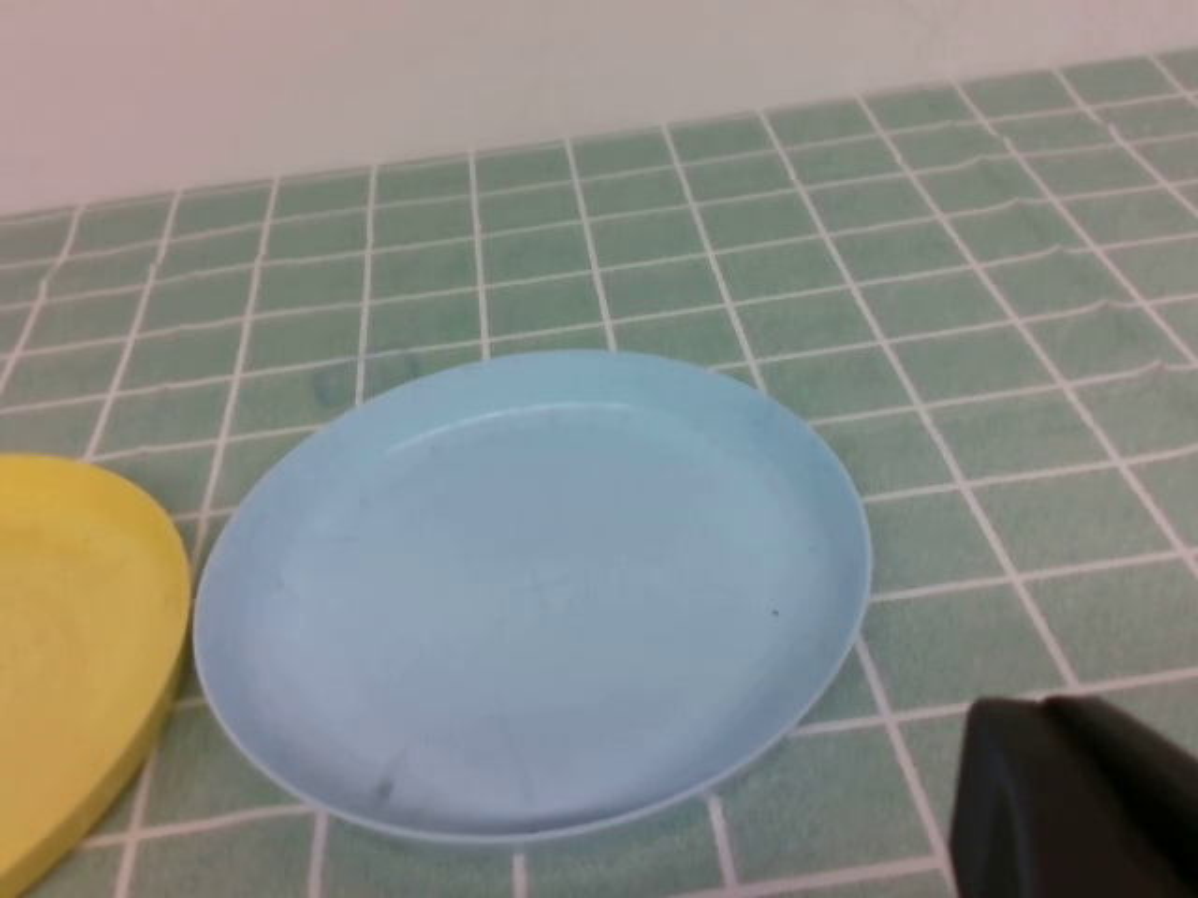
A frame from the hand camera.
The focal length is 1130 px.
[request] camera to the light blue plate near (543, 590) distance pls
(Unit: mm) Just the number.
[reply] 334
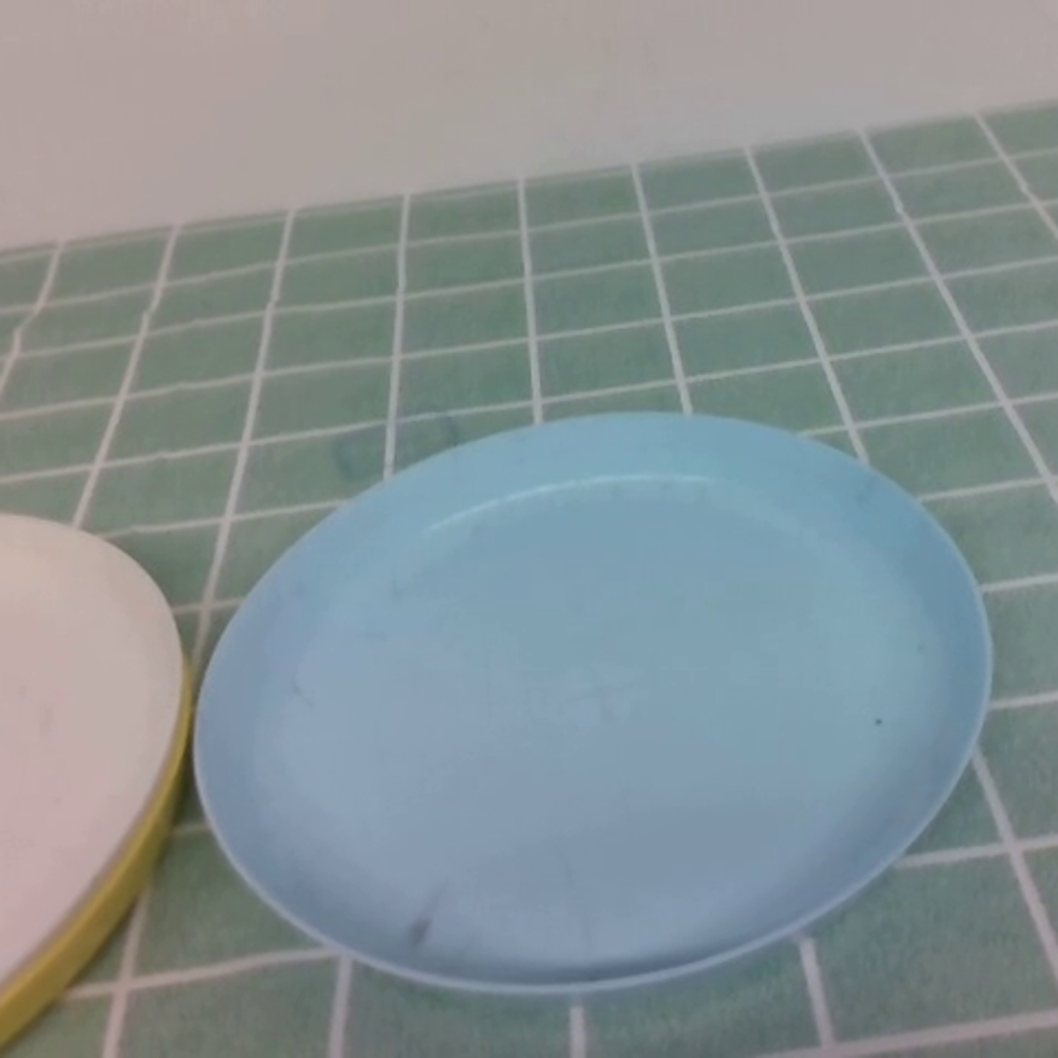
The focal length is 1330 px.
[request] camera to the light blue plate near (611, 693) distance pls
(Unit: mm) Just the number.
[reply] 335
